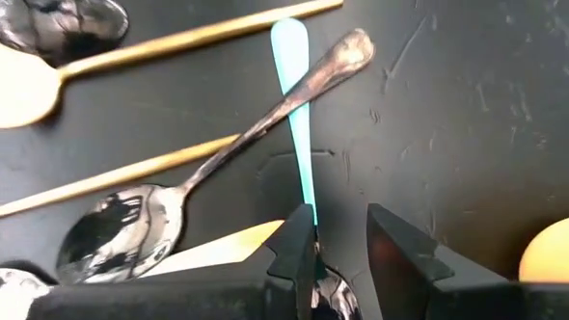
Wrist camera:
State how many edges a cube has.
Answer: A cube has 12 edges.
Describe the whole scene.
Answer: Several spoons and other long-handled utensils lie scattered on a dark, scratched surface. A shiny metal spoon crosses over a teal handle near the middle, and a rounded yellow-orange object sits at the right edge. Two black gripper fingers reach in from the bottom.
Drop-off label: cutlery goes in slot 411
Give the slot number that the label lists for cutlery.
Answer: 411
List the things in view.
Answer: Metal spoons, gold-coloured utensils, teal handle, yellow-orange rounded object, black gripper fingers
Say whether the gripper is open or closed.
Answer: Open
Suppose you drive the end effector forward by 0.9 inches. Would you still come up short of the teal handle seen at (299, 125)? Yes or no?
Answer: Yes.
